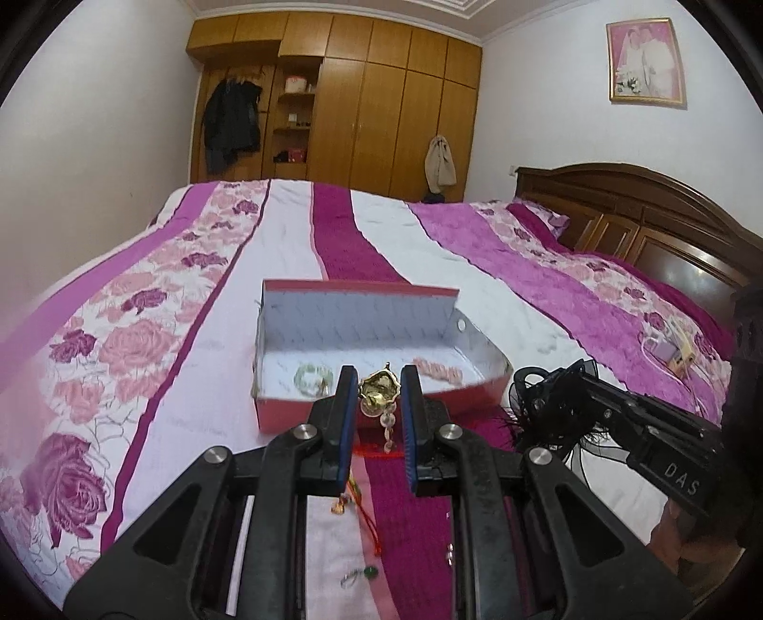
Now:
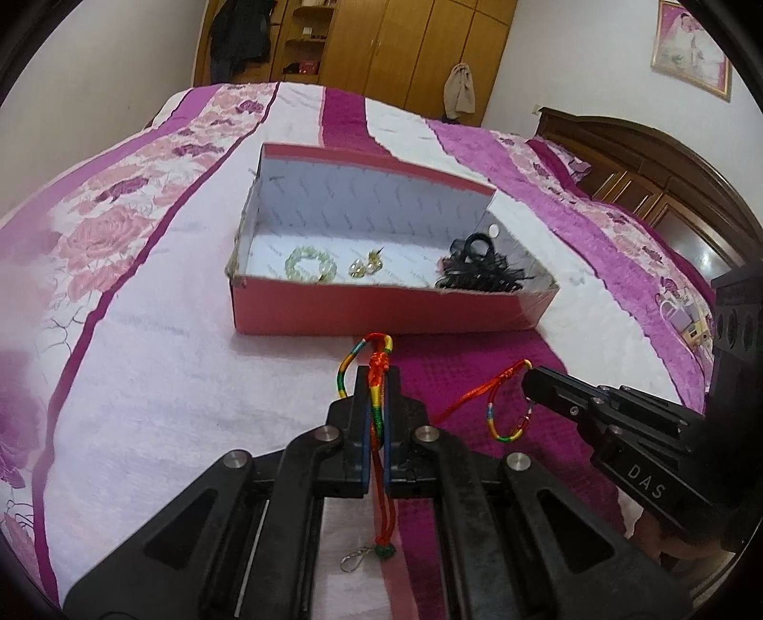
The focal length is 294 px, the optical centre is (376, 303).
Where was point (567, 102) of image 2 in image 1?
[539, 156]
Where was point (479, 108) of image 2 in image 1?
[460, 178]
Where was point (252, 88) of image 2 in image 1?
[245, 186]
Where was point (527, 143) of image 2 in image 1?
[507, 209]
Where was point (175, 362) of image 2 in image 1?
hidden
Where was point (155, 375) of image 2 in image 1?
hidden
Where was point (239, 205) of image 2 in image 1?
[250, 328]
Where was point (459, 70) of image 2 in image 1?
[437, 143]
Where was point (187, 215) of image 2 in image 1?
[207, 333]
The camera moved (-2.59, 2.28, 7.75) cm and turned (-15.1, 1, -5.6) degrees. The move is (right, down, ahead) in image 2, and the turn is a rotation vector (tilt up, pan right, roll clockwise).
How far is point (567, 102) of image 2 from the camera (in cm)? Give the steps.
Match in image 1: (539, 156)
Lens distortion: too large to triangulate
Depth ~ 134.6 cm
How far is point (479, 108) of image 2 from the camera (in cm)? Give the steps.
Match in image 1: (460, 178)
Lens distortion: too large to triangulate
Depth ~ 224.4 cm
